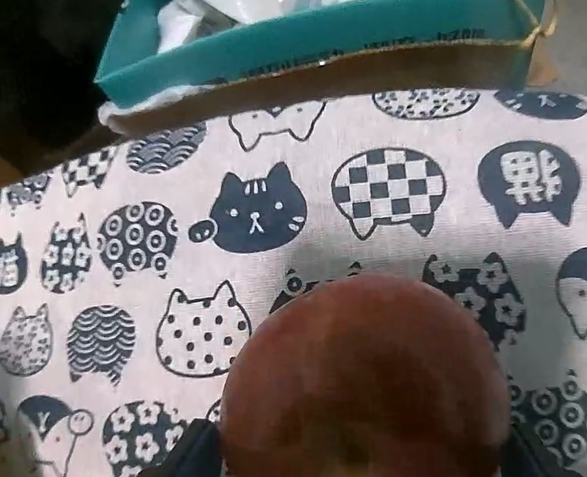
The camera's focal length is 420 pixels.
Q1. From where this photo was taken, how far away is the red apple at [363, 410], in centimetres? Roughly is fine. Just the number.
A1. 8

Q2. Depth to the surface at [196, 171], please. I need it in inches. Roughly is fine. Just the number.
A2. 7

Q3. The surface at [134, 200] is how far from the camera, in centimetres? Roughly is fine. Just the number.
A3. 18

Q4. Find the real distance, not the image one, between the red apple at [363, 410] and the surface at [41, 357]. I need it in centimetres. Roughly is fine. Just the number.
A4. 17

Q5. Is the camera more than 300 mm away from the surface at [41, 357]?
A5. No

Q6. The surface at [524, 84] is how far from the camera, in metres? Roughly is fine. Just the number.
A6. 0.33

